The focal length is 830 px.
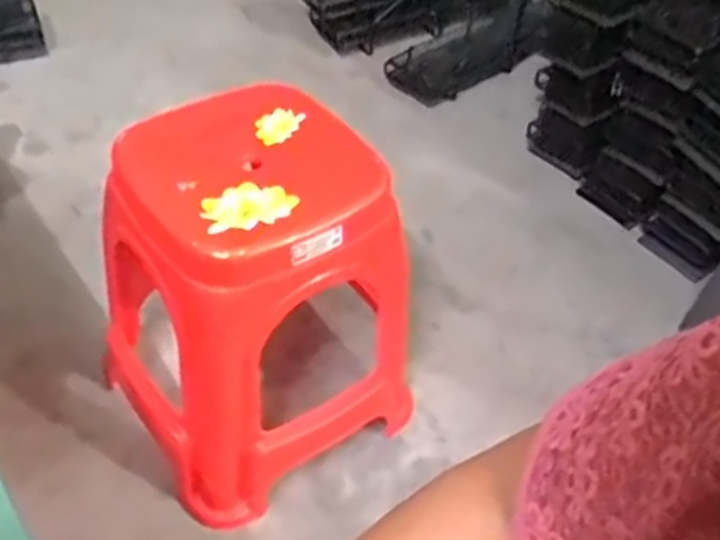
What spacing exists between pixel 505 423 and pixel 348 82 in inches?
41.33

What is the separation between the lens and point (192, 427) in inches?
43.48

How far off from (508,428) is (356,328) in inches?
12.50

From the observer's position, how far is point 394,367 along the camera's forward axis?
1212 mm

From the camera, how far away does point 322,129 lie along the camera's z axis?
42.37 inches

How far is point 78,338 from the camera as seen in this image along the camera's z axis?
56.47 inches

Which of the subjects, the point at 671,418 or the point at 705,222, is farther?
the point at 705,222

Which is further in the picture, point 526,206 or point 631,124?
point 526,206

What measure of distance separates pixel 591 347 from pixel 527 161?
2.049 ft

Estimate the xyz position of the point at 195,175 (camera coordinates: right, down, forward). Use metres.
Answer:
(-0.204, -0.117, 1.021)

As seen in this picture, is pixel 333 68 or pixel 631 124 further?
pixel 333 68

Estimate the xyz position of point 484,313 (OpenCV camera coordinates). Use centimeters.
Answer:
(22.6, 7.9, 149.5)

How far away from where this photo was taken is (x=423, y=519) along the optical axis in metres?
0.394

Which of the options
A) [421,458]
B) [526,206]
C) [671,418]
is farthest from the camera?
[526,206]

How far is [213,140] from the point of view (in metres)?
1.077

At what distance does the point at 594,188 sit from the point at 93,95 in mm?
1215

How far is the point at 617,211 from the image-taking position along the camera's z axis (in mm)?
1702

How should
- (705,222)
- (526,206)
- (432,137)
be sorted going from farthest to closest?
(432,137) → (526,206) → (705,222)

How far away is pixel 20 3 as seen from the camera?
6.706 feet

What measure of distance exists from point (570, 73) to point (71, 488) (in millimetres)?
1212

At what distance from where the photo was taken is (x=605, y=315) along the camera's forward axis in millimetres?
1584

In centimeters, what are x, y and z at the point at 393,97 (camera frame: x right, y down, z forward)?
(8.3, -43.1, 204.6)

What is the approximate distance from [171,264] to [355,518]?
20.12 inches
